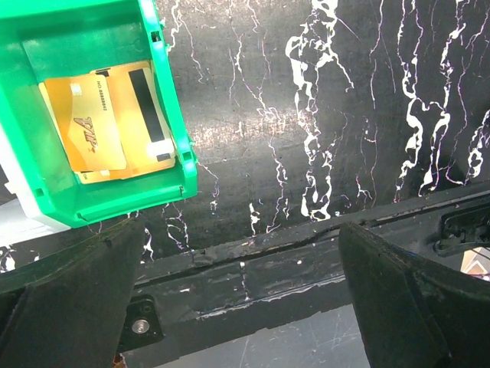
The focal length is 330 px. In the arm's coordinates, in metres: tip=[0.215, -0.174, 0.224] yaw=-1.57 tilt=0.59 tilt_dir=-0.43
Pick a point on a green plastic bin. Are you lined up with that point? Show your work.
Green plastic bin: pixel (33, 41)
Where the gripper would land: (196, 152)
Gap right in the picture ≈ -0.123 m
Gap up in the picture ≈ 0.087 m
Picture right, in the arm's axes = (cos(yaw), sin(yaw)) = (cos(-1.57), sin(-1.57)) = (0.001, -1.000)
Picture up, in the arm's axes = (-sin(yaw), cos(yaw)) = (1.000, 0.001)
Move = gap right × picture right + gap up × picture up = -0.123 × (0.001, -1.000) + 0.087 × (1.000, 0.001) = (0.087, 0.123) m
Target = tip + move = (0.215, -0.174) + (0.087, 0.123) = (0.302, -0.051) m
Length of the move = √(0.087² + 0.123²) = 0.151 m
Lined up (within 0.02 m)? 0.151 ≥ 0.02, so no
